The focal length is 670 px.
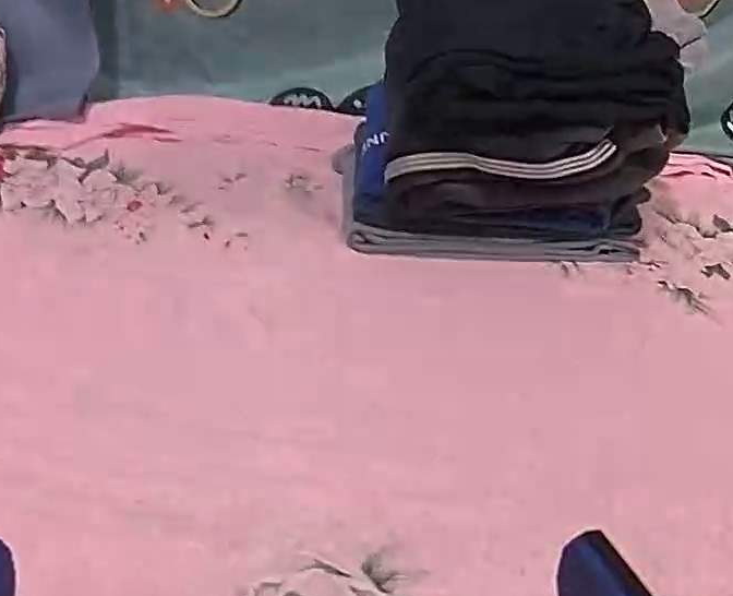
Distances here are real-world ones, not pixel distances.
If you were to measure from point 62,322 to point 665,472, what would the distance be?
38.6 centimetres

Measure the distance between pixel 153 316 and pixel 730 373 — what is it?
1.321ft

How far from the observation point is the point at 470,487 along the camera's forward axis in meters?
0.321

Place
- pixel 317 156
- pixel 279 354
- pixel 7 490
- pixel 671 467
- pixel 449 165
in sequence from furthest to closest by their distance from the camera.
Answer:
pixel 317 156 > pixel 449 165 > pixel 279 354 > pixel 671 467 > pixel 7 490

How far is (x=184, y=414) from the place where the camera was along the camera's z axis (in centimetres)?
35.1

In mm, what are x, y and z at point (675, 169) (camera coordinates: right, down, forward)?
(365, -152, 719)

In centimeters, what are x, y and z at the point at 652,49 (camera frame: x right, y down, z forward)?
(21.6, -18.4, 44.2)

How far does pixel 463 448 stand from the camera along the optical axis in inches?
13.66

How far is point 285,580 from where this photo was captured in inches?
10.22

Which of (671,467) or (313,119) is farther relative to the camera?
(313,119)

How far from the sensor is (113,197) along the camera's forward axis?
58.1 cm

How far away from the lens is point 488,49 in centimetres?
44.9

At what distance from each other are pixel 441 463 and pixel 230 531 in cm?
11.4

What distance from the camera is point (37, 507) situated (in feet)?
0.913

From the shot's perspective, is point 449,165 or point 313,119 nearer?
point 449,165

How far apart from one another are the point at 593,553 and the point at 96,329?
37.9 centimetres

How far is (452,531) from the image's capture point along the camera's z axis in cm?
29.2

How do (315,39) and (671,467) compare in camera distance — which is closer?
(671,467)

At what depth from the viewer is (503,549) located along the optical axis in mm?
284

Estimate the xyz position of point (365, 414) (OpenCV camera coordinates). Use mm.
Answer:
(0, 63, 364)

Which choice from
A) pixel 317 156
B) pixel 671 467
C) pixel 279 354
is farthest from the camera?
pixel 317 156

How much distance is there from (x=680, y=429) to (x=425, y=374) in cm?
16.2

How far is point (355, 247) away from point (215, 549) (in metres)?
0.299
